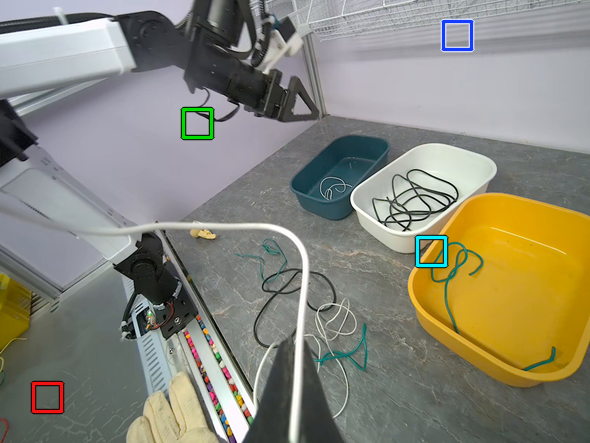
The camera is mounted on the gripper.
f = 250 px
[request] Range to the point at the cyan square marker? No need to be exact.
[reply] 360 mm.
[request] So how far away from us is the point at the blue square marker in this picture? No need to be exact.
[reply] 559 mm.
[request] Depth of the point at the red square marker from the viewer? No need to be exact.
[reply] 460 mm.
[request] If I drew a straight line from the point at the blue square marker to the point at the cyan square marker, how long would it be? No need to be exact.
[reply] 511 mm.
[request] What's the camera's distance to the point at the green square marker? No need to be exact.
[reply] 747 mm.
